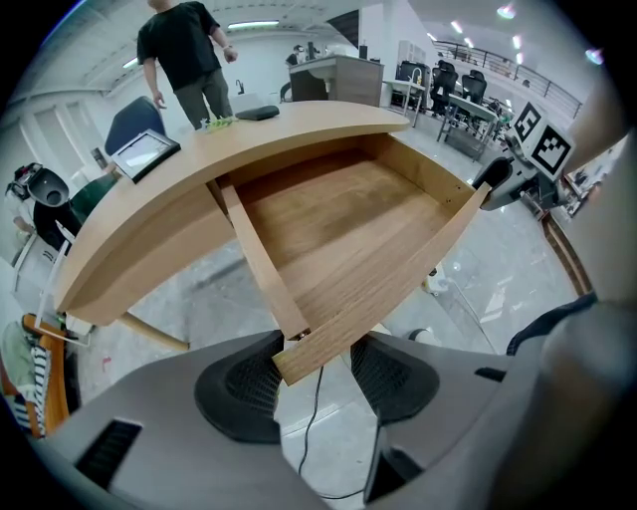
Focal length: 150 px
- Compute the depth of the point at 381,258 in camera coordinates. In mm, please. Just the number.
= 146
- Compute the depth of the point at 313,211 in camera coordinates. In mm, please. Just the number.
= 171
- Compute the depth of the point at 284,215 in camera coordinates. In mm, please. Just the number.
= 168
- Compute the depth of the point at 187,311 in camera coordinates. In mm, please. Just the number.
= 461
